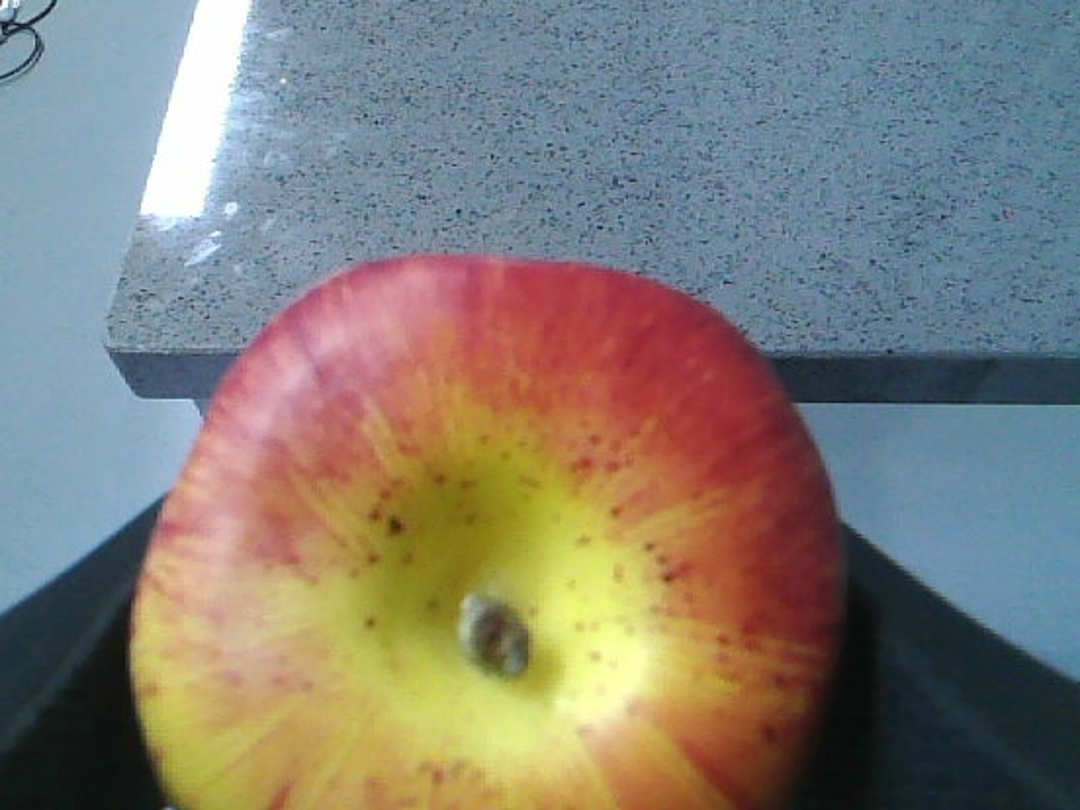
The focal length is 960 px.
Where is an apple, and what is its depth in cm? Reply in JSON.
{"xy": [492, 539], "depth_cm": 8.3}
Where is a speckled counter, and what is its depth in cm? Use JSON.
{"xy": [654, 106], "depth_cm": 47.4}
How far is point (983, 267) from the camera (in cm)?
41.2
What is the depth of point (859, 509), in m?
1.158
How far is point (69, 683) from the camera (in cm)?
7.4
